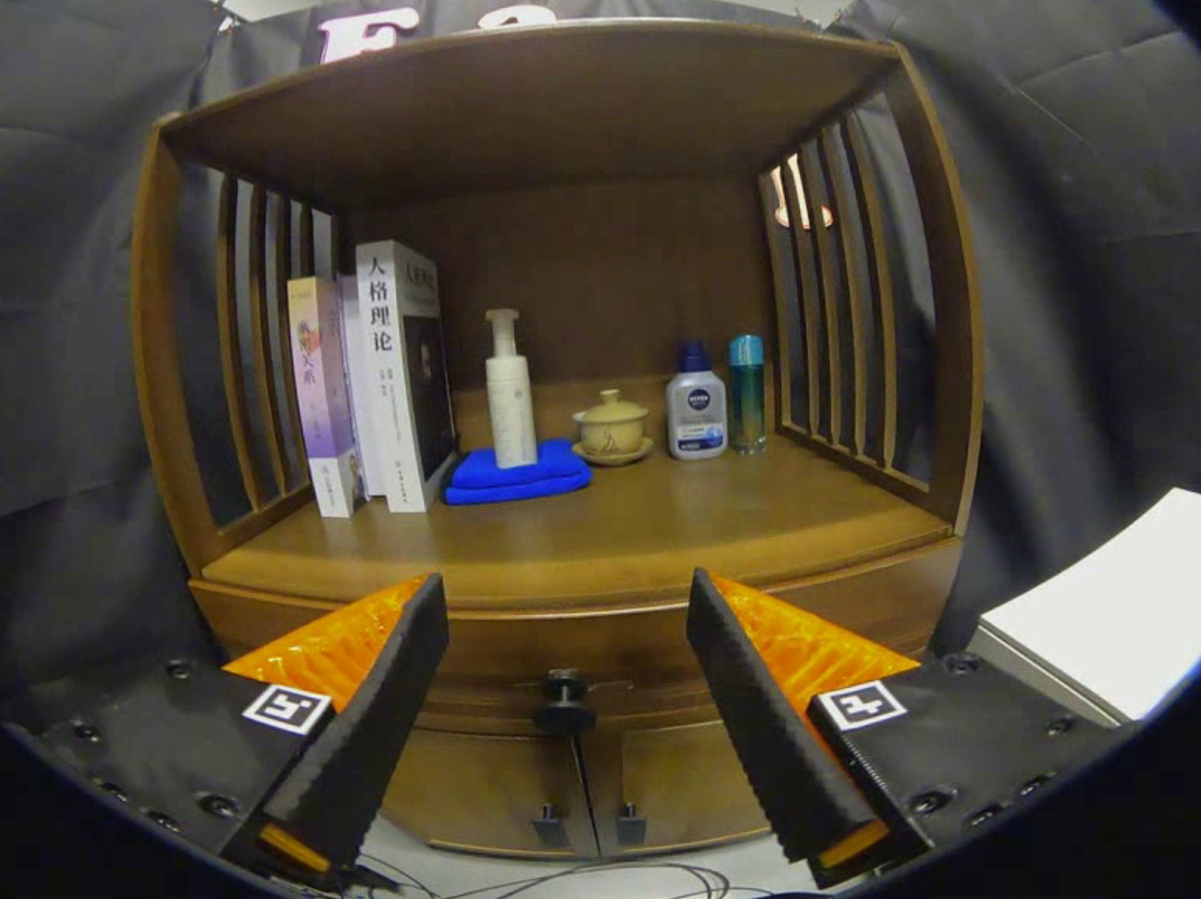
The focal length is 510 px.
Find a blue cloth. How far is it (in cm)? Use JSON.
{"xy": [482, 482], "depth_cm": 44.3}
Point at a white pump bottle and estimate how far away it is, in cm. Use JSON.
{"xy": [510, 404], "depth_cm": 49.8}
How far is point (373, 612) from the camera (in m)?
0.115
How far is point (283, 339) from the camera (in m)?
0.443
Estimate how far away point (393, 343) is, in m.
0.405
